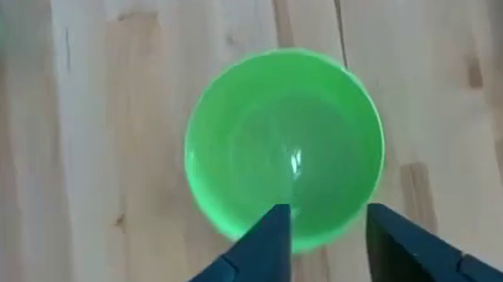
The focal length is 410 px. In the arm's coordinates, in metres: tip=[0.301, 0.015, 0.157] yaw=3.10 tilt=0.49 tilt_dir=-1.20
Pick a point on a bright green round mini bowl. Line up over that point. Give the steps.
Bright green round mini bowl: at (284, 146)
Where the gripper would land: (366, 206)
Error right in the picture: about -0.056 m
Error up in the picture: about 0.040 m
Picture right, in the arm's axes = (cos(yaw), sin(yaw)) = (cos(3.10), sin(3.10)) = (-0.999, 0.042)
Picture up, in the arm's axes = (-sin(yaw), cos(yaw)) = (-0.042, -0.999)
Move = error right * picture right + error up * picture up = -0.056 * (-0.999, 0.042) + 0.040 * (-0.042, -0.999) = (0.054, -0.042) m
Target = tip + move = (0.301, 0.015) + (0.054, -0.042) = (0.355, -0.027) m
Distance to move = sqrt(0.054^2 + (-0.042)^2) = 0.068 m
Lined up to begin with (within 0.02 m)? 0.068 >= 0.02, so no
